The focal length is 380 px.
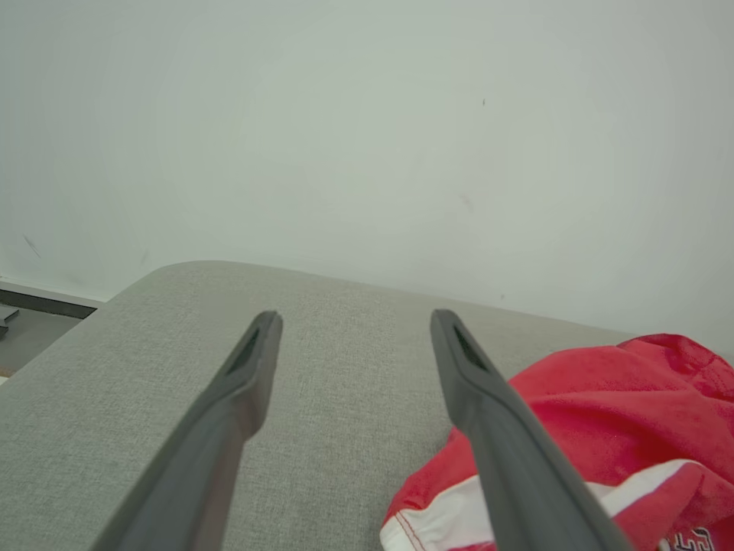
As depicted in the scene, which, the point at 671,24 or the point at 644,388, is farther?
the point at 671,24

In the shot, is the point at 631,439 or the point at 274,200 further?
the point at 274,200

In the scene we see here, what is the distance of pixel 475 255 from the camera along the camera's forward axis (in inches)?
29.22

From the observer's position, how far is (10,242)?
734mm

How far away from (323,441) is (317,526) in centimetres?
5.2

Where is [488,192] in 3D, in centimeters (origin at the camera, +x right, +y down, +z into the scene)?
(21.5, -14.8, 68.6)

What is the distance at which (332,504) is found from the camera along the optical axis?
215 mm

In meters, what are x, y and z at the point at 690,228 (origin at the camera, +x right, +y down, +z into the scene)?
(0.592, -0.086, 0.712)

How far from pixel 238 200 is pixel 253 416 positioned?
0.674 metres

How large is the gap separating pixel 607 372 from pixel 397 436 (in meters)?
0.145

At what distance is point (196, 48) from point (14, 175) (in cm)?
44.9

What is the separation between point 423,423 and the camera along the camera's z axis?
0.275 metres

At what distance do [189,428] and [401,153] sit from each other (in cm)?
64.4

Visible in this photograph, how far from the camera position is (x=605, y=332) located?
1.586 feet

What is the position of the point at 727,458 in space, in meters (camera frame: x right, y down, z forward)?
(0.194, 0.098, 0.208)

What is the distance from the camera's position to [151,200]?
0.697 m

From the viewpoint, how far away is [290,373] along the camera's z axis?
297 mm

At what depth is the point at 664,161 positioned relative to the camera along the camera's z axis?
0.660m

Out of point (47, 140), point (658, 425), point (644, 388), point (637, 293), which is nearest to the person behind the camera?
point (658, 425)

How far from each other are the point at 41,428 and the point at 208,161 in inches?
21.17

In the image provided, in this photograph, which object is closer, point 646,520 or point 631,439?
point 646,520

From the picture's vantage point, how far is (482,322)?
435mm

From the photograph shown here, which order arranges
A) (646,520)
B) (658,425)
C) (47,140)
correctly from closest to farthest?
(646,520), (658,425), (47,140)
